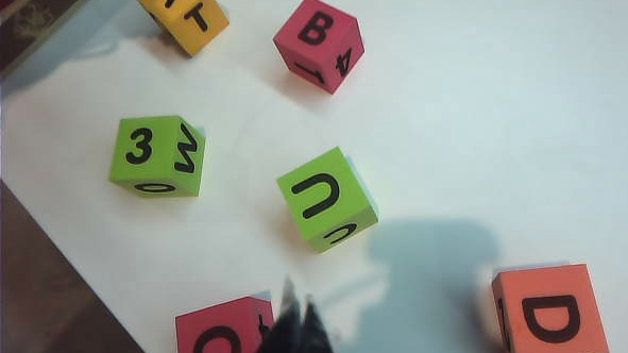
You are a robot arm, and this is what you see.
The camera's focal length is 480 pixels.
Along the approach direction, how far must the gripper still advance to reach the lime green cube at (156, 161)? 0.236 meters.
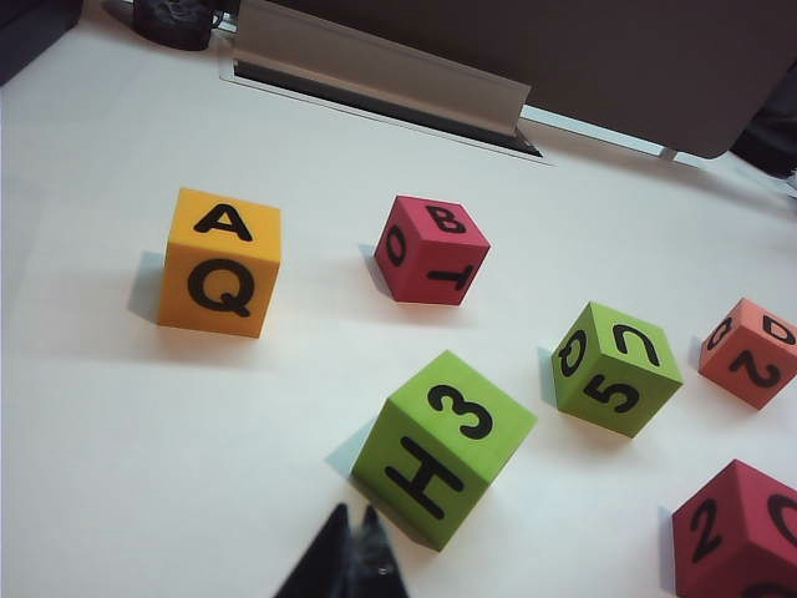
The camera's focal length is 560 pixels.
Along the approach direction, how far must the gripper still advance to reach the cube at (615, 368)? 0.194 meters.
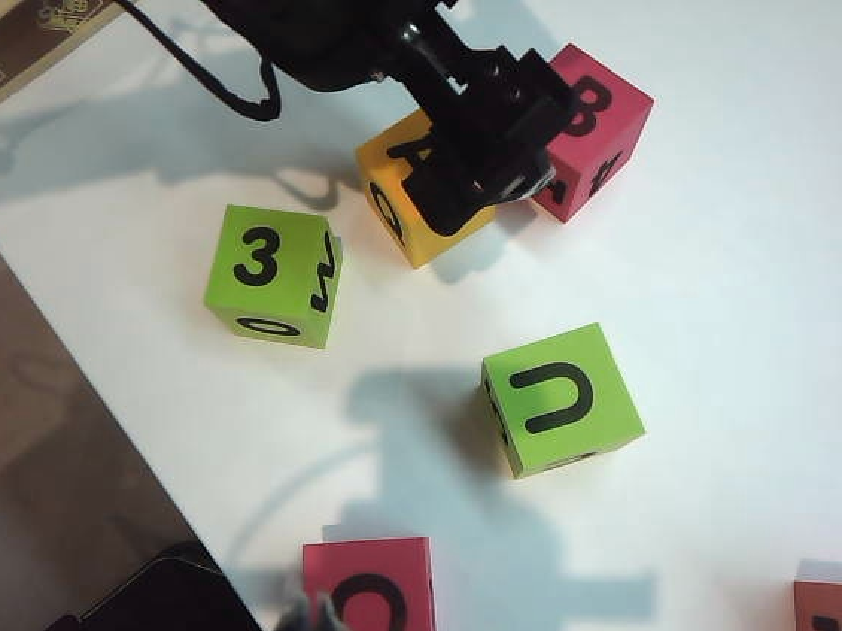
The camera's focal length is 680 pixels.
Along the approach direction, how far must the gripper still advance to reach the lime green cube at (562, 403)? 0.170 meters.
